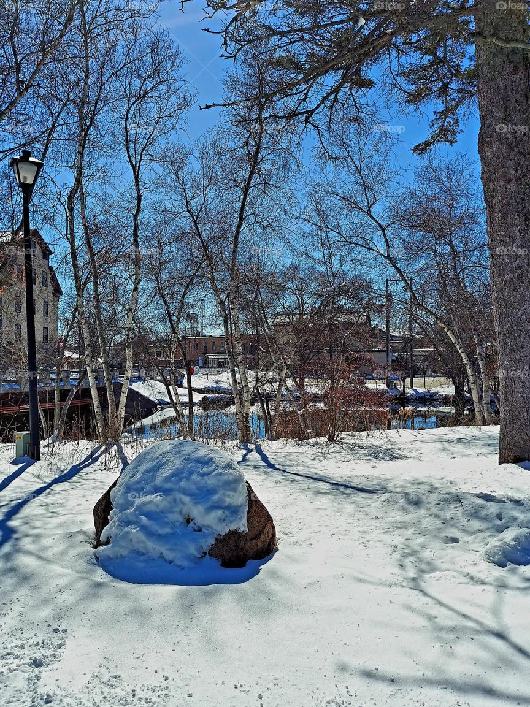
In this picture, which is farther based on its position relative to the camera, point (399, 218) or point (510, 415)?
point (399, 218)

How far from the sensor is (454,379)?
23182mm

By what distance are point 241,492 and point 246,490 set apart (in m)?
0.10

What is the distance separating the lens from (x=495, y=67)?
5.69m

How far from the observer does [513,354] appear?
5774 millimetres

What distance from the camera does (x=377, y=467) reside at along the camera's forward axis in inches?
274

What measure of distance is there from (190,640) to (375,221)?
13.5 metres

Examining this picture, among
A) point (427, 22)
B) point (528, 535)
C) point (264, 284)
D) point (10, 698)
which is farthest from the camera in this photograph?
point (264, 284)

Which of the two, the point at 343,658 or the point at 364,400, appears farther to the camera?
the point at 364,400

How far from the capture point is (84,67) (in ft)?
32.5

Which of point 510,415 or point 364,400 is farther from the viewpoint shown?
point 364,400

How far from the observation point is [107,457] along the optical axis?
7665 millimetres

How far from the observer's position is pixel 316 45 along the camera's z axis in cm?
663

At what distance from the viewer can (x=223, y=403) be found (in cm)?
2713

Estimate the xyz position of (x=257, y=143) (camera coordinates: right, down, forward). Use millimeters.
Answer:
(-171, -4616, 10050)

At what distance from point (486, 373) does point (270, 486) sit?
11151 mm

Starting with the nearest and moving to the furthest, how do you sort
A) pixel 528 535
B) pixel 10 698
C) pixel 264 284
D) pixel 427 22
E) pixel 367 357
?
pixel 10 698, pixel 528 535, pixel 427 22, pixel 264 284, pixel 367 357

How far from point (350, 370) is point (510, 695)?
975cm

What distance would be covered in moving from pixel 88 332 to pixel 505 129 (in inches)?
335

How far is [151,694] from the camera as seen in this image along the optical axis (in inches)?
83.4

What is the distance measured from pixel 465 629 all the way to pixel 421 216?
13.4m

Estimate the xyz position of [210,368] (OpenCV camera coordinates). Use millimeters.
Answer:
(-5818, 1596, 49088)

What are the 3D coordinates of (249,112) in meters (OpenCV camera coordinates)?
(-0.31, -4.70, 8.90)
